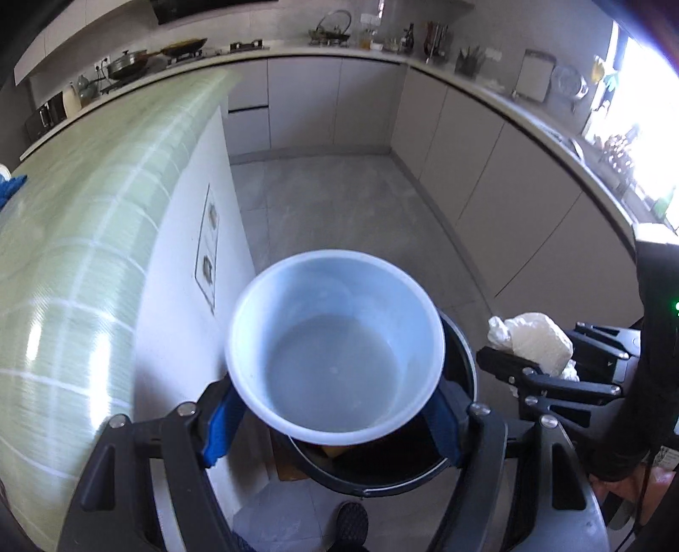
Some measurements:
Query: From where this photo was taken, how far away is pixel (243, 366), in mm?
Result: ~88 millimeters
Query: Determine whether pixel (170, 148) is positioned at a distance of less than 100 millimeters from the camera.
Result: nope
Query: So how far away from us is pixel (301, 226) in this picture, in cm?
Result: ~124.7 centimeters
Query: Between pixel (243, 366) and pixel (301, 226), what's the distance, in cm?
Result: ~121.4 centimeters
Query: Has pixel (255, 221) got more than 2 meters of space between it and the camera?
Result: nope
